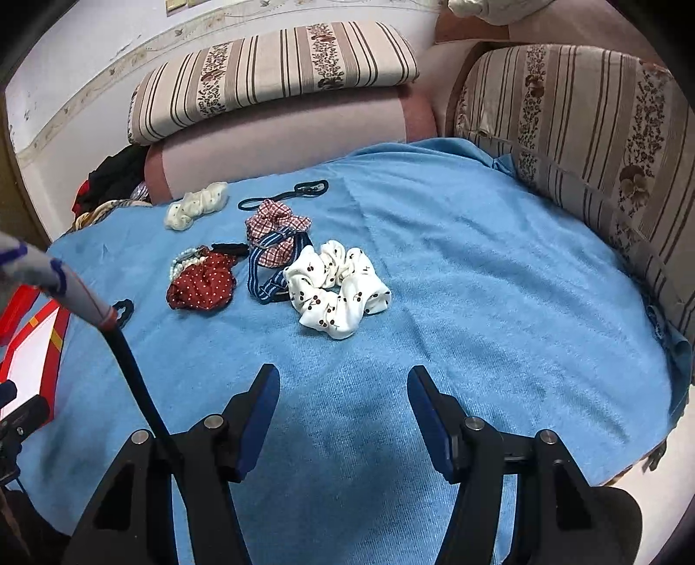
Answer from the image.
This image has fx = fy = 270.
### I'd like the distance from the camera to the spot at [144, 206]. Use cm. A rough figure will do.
54 cm

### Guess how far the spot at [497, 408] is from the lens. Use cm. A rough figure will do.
15 cm

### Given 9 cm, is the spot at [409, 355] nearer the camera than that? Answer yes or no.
no

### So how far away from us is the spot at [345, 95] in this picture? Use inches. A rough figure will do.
19 in

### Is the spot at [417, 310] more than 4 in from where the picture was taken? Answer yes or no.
yes

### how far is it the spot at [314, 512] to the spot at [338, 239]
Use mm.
277 mm

